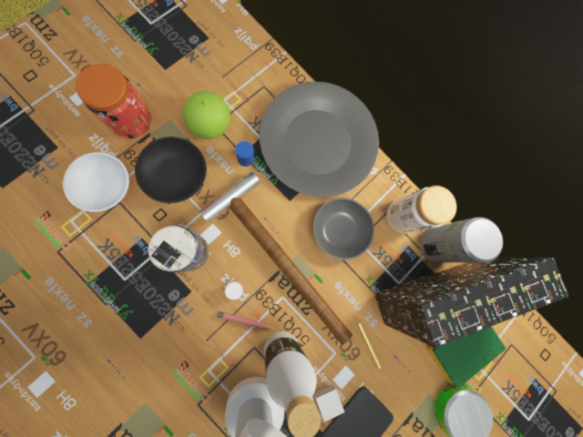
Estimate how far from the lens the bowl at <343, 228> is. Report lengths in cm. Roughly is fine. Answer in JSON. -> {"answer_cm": 54}
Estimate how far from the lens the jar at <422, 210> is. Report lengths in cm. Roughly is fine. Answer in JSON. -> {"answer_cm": 44}
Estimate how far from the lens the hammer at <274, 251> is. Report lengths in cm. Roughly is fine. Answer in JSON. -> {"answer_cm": 50}
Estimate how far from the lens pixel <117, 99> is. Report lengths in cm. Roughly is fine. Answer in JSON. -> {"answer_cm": 42}
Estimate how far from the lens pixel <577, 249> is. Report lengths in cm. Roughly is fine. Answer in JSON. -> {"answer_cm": 63}
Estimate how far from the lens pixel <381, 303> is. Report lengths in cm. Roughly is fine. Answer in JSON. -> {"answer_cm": 51}
